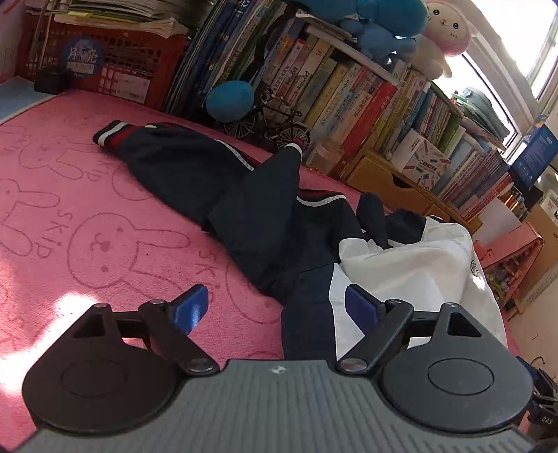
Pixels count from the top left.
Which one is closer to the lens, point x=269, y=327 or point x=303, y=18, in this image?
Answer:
point x=269, y=327
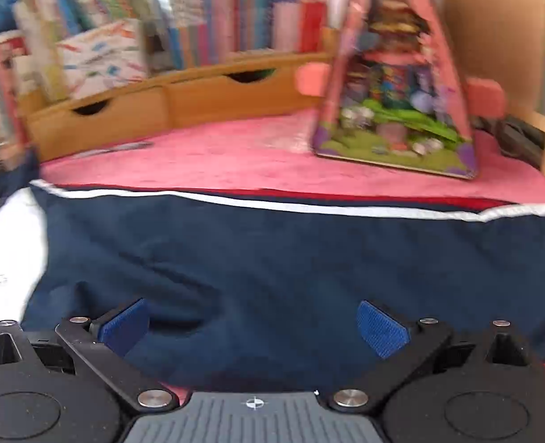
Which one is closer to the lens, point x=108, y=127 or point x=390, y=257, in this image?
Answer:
point x=390, y=257
